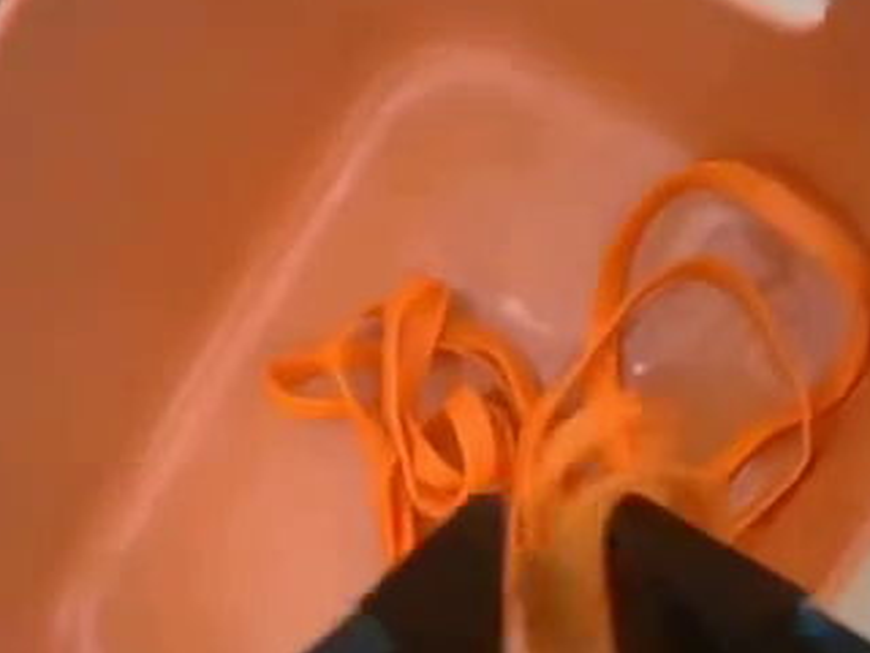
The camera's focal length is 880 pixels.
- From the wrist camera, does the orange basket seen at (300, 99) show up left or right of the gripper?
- Left, I think.
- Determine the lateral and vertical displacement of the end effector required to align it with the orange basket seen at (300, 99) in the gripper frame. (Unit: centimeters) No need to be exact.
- Move 5 cm left and 5 cm up.
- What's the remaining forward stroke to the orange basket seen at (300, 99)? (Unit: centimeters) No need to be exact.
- The orange basket seen at (300, 99): 9 cm.
